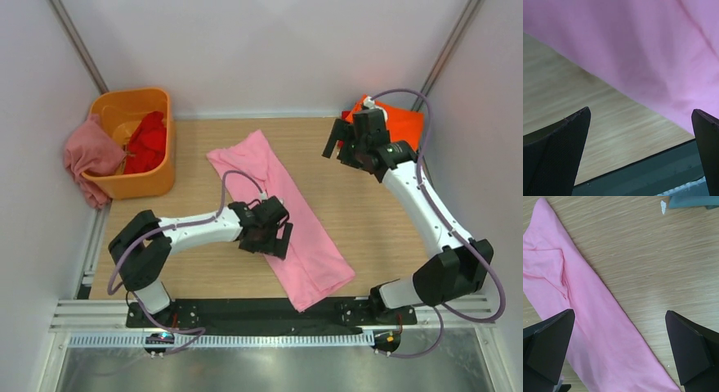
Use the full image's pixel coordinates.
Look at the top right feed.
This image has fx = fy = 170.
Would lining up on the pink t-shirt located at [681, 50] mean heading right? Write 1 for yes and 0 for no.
1
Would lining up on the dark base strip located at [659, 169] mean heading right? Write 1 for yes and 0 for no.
1
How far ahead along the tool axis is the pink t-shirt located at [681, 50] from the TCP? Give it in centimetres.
5.2 centimetres
